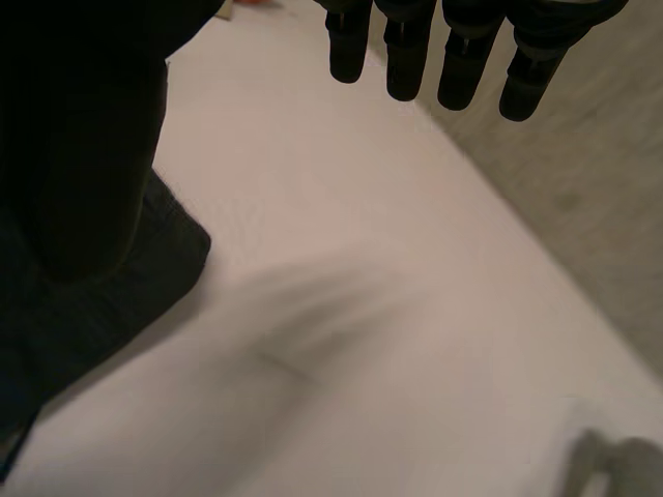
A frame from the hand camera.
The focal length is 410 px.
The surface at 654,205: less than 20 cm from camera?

nope

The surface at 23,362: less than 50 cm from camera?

yep

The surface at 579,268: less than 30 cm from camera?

nope

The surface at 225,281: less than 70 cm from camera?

yep

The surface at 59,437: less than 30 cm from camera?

yep

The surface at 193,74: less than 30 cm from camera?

nope

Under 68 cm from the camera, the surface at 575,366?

yep

